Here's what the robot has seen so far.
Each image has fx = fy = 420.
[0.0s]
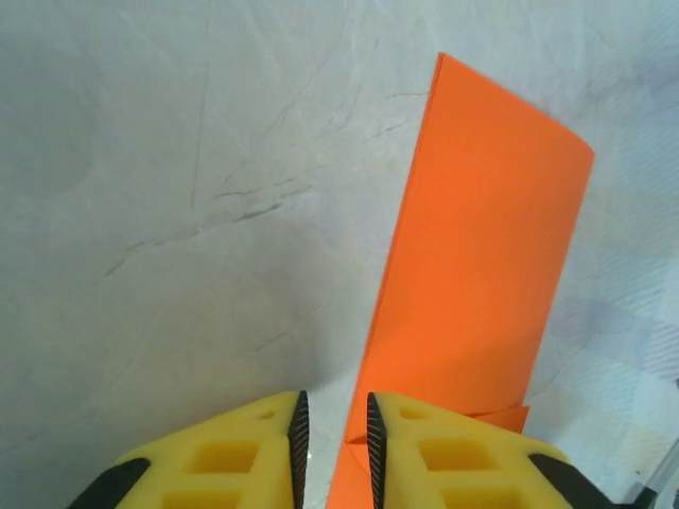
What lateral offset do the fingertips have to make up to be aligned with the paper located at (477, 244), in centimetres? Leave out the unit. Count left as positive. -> -4.3
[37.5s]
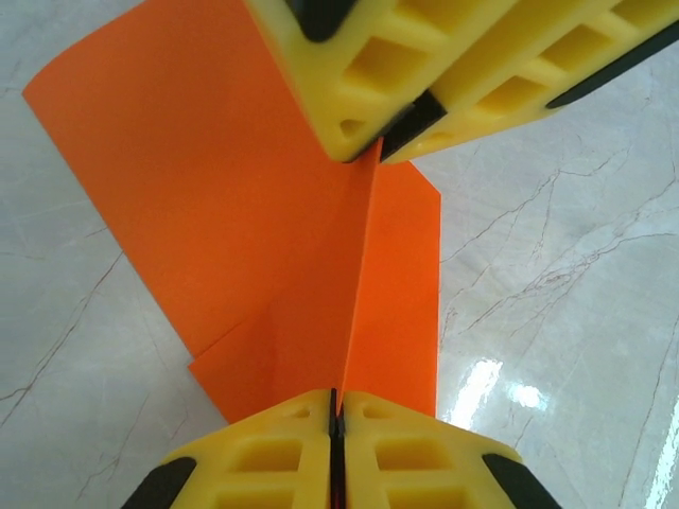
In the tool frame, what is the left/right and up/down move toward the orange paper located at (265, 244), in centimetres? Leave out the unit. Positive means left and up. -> [2.2, 1.9]
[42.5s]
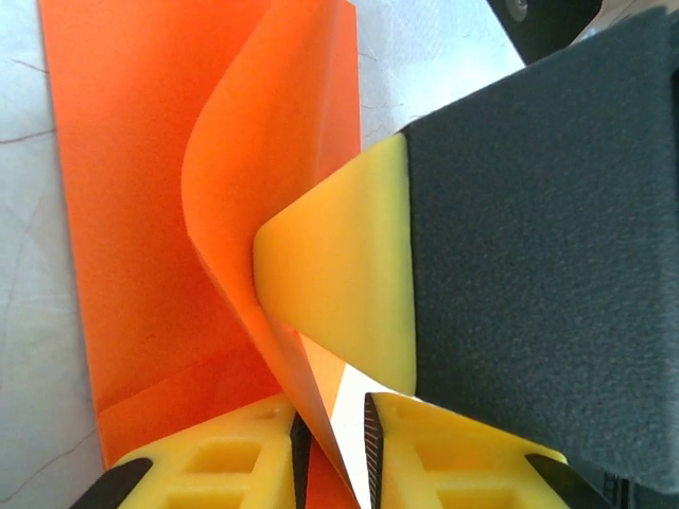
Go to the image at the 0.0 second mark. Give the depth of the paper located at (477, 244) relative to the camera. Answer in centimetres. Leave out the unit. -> 12.5
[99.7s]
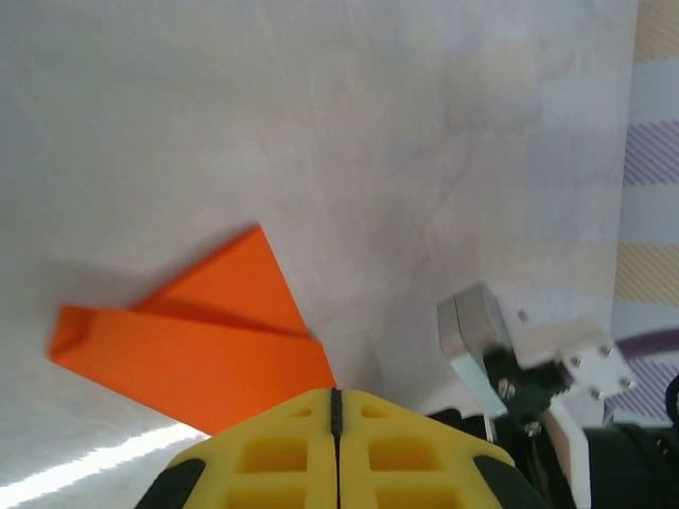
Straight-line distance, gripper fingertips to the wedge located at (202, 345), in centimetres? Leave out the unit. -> 6.9
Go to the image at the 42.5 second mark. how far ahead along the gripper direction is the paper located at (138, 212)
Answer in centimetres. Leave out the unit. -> 1.0
